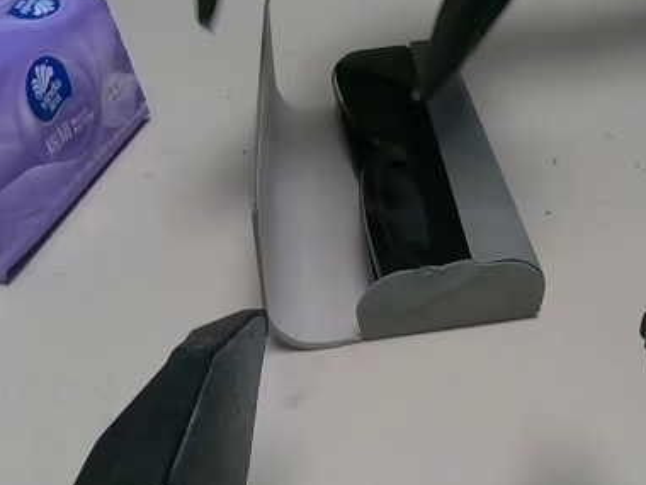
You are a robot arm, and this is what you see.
I'd like to know the distance between the surface at x=300, y=43 and the surface at x=28, y=473. Reply in plain English.
Answer:
Measured in 3D, the distance from the surface at x=300, y=43 to the surface at x=28, y=473 is 28.0 centimetres.
What depth would a depth sensor at the camera report for the surface at x=300, y=43? Reply in plain English.
Answer:
In camera coordinates, the surface at x=300, y=43 has a depth of 39.8 centimetres.
Give the 3D distance separating the surface at x=148, y=266 and the surface at x=515, y=468. Reply in plain English.
Answer:
The distance from the surface at x=148, y=266 to the surface at x=515, y=468 is 15.6 centimetres.
What's the z-distance of the surface at x=515, y=468 from the camera? Reply in plain English.
Answer:
From the lens, the surface at x=515, y=468 is about 16.8 centimetres away.
